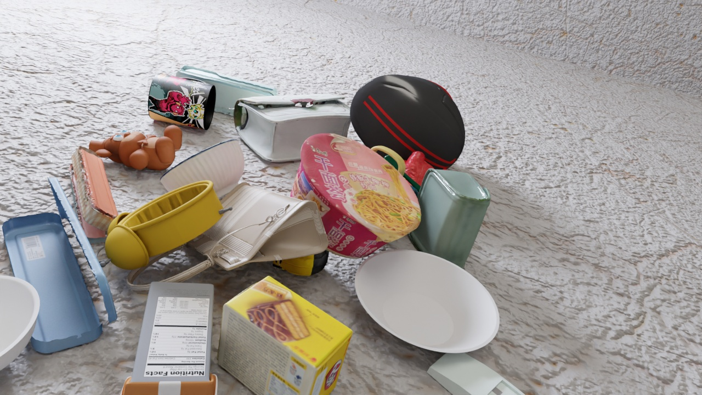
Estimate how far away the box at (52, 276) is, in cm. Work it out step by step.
Opposite edges: (48, 178), (91, 342)
Physical size ≈ 17.3 cm
Size in pixels = √((91 - 48)² + (342 - 178)²) = 170 px
Focal length ≈ 500 px
Depth = focal length × physical size / size in pixels = 500 × 17.3 / 170 = 50.9 cm
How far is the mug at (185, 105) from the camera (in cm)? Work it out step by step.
Opposite edges: (148, 96), (215, 107)
Physical size ≈ 12.3 cm
Size in pixels = √((215 - 148)² + (107 - 96)²) = 68 px
Depth = focal length × physical size / size in pixels = 500 × 12.3 / 68 = 90.4 cm
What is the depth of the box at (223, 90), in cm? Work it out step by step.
Opposite edges: (179, 69), (276, 94)
Physical size ≈ 19.9 cm
Size in pixels = √((276 - 179)² + (94 - 69)²) = 100 px
Depth = focal length × physical size / size in pixels = 500 × 19.9 / 100 = 99.5 cm
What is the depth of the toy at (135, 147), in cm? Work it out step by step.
Opposite edges: (89, 149), (182, 135)
Physical size ≈ 14.0 cm
Size in pixels = √((182 - 89)² + (149 - 135)²) = 94 px
Depth = focal length × physical size / size in pixels = 500 × 14.0 / 94 = 74.5 cm
